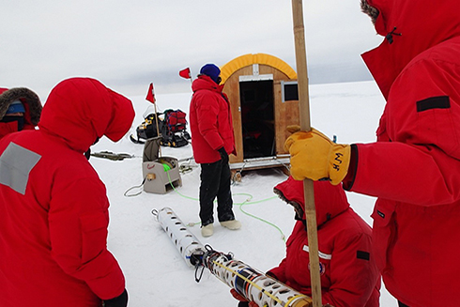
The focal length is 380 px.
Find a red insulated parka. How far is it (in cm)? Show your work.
Position in the image: (209, 121)
Endpoints: (205, 75), (213, 161)
Apparent size = sqrt((213 - 205)^2 + (161 - 75)^2) = 86 px
Actual size: about 90.3 cm
Distance = focal length * actual size / apparent size = 380 * 90.3 / 86 = 399.0 cm
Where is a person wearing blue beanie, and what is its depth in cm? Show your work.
Position in the image: (213, 148)
Endpoints: (207, 64), (211, 235)
Apparent size = sqrt((211 - 207)^2 + (235 - 64)^2) = 171 px
Actual size: about 180.1 cm
Distance = focal length * actual size / apparent size = 380 * 180.1 / 171 = 400.2 cm
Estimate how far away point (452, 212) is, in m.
1.704
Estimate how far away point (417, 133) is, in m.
1.601
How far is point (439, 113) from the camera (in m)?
1.578
